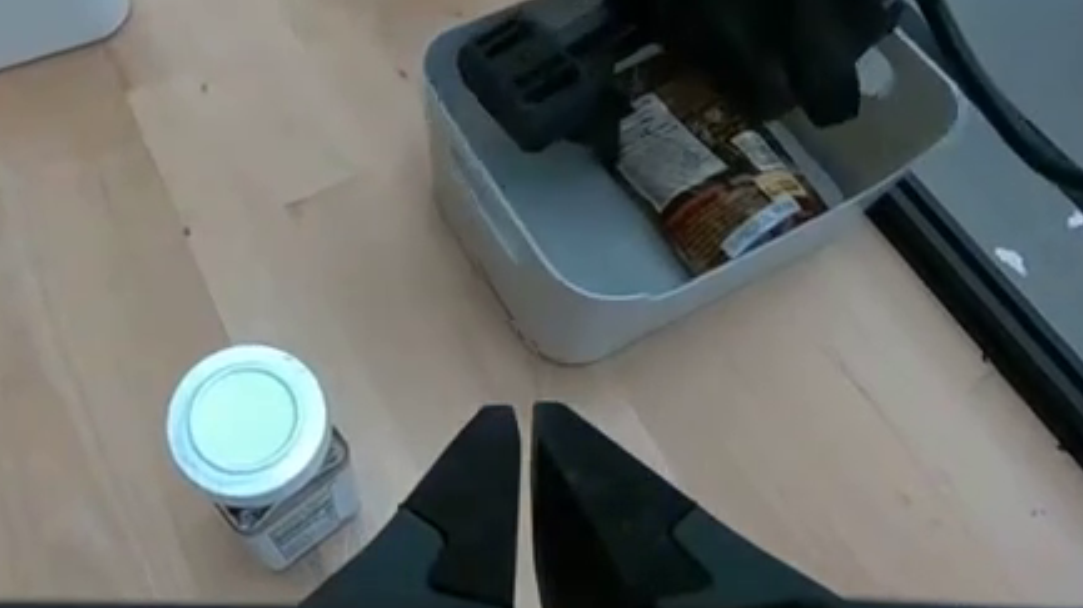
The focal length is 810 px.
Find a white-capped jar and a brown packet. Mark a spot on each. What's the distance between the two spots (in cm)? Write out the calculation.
White-capped jar: at (256, 444), depth ≈ 22.2 cm
Brown packet: at (706, 168), depth ≈ 36.2 cm
Difference in the image plane ≈ 19.5 cm
Depth difference = 36.2 - 22.2 = 14.0 cm
Total distance = √(difference in the image plane² + depth difference²) = √(19.5² + 14.0²) = 24.0 cm
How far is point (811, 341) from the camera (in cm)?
36.1
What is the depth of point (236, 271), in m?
0.365
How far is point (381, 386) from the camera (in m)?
0.343
